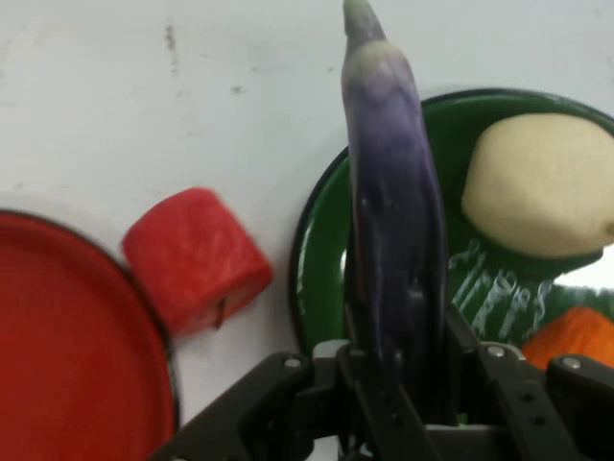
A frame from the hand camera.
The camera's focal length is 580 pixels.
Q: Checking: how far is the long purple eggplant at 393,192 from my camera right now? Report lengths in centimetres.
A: That's 15.7 cm.
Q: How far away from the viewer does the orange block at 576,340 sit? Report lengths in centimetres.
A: I'd say 26.7 cm.
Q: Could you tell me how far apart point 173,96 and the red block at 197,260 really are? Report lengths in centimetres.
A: Looks like 14.5 cm.
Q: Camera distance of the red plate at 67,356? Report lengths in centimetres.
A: 32.5 cm from the camera.
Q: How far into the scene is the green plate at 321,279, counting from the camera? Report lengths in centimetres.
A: Maybe 30.8 cm.
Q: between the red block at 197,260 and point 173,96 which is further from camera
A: Probably point 173,96.
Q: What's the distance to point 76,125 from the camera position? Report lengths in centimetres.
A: Close to 37.5 cm.
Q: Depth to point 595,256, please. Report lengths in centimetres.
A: About 32.4 cm.
